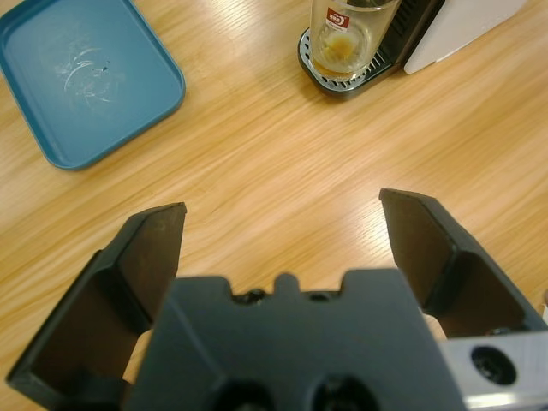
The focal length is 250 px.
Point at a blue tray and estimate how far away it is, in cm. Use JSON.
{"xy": [92, 77], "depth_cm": 28.3}
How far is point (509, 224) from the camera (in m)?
0.263
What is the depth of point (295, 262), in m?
0.260
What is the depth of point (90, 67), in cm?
28.5
